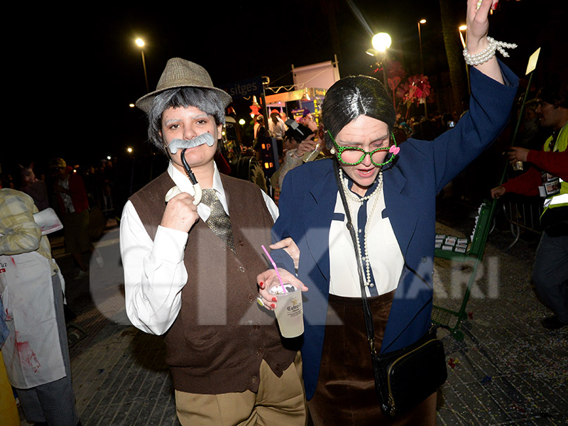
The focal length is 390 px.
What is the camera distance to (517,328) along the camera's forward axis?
14.0 ft

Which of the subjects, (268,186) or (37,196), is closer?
(37,196)

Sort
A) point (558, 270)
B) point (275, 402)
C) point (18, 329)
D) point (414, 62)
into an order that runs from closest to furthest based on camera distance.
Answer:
point (275, 402) → point (18, 329) → point (558, 270) → point (414, 62)

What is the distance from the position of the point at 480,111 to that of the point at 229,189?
125 centimetres

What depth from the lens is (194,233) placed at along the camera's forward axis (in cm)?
186

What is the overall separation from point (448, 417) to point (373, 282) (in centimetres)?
199

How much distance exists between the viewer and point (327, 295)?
1871 millimetres

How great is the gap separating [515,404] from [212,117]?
10.5 ft

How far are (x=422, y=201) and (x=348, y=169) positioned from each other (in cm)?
37

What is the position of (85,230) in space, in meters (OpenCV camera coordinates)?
(-4.17, 0.37, 8.16)

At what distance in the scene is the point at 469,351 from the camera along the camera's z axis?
155 inches

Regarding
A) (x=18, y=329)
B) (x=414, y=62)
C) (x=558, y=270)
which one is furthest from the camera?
(x=414, y=62)

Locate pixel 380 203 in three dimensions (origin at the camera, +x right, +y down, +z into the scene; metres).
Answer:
(0.47, -0.05, 1.88)

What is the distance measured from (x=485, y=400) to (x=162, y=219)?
308 cm

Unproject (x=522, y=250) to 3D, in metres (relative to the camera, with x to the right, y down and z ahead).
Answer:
(4.10, 0.64, 6.69)

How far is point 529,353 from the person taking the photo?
148 inches

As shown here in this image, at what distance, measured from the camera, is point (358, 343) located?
75.2 inches

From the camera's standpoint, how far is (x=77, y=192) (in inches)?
305

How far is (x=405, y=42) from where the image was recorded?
33.9 metres

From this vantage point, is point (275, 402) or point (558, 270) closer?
point (275, 402)

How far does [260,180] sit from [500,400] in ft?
18.8

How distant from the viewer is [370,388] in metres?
1.93

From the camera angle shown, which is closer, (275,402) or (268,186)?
(275,402)
